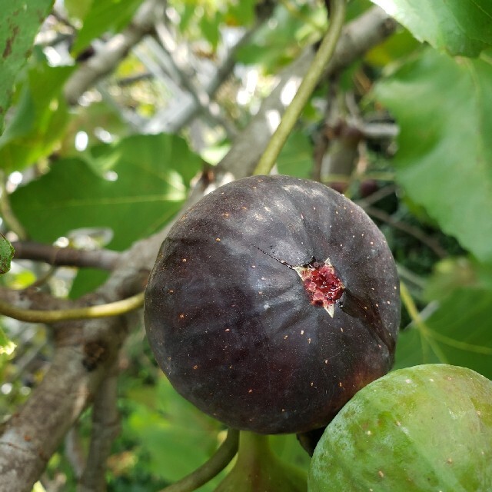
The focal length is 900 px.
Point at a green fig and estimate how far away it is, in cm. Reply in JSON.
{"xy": [411, 435], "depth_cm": 17.2}
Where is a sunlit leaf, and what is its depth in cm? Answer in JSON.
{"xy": [110, 191], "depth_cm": 32.3}
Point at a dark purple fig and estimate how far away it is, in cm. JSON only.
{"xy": [272, 303], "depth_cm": 18.4}
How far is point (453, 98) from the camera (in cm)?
29.6
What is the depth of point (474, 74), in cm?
29.2
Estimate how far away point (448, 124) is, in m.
0.295
